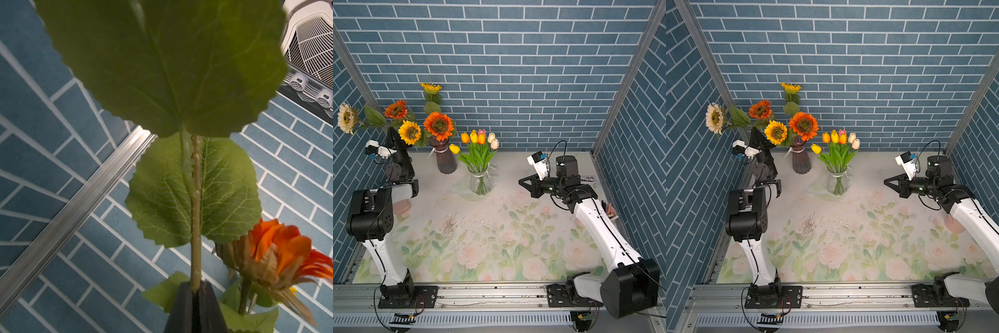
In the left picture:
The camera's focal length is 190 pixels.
Along the optical axis, point [288, 116] is offset behind the metal corner post @ [55, 230] by 0.09 metres.
The distance between the lens and point [19, 113] is 0.21 metres.
Measured point to point, the metal corner post @ [55, 230] and point [78, 116] are 0.19 metres apart.
Between point [279, 138] and point [78, 116], the one closer to the camera is point [78, 116].
The camera's distance to point [45, 57] comes out to 0.20 metres.
The distance of point [279, 138] from point [288, 116] is about 0.07 metres.
Point [15, 193] sits 0.26 metres from the camera.
Point [305, 111] appears at a camera distance of 0.43 metres.
